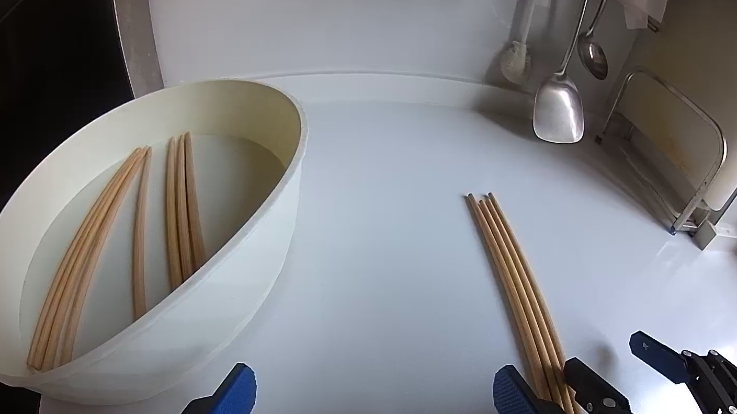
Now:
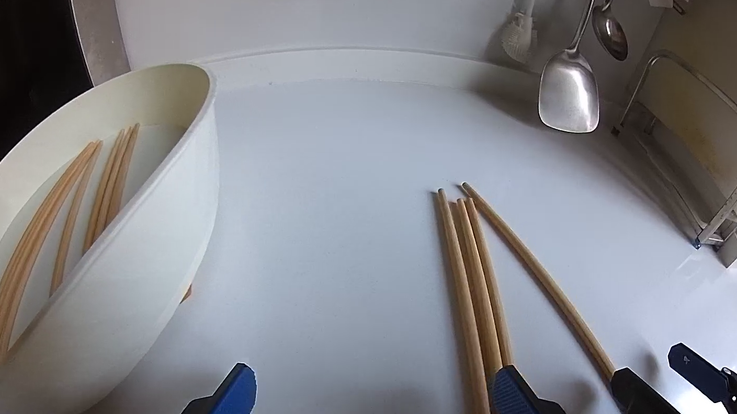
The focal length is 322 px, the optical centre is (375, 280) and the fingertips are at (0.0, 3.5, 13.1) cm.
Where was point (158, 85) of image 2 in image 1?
[216, 99]
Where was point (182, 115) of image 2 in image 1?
[241, 128]
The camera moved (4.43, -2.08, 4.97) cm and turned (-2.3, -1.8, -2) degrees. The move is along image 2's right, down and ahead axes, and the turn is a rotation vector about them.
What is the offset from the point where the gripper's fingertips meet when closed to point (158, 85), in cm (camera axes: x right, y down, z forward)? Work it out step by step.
Match in image 1: (216, 99)
Lens distortion: too large to triangulate
Depth: about 18.2 cm
Right of the camera: about -17.8 cm
Down from the camera: about -16.0 cm
Offset = (right, down, depth) - fingertips = (-17.8, -16.0, 18.2) - (0.0, 3.5, 13.1) = (-17.8, -19.5, 5.1) cm
Between the fingers? no
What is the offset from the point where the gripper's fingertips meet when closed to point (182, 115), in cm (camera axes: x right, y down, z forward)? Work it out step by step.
Match in image 1: (241, 128)
Lens distortion: too large to triangulate
Depth: about 19.8 cm
Right of the camera: about -15.4 cm
Down from the camera: about -13.2 cm
Offset = (right, down, depth) - fingertips = (-15.4, -13.2, 19.8) - (0.0, 3.5, 13.1) = (-15.4, -16.7, 6.7) cm
Between the fingers? no
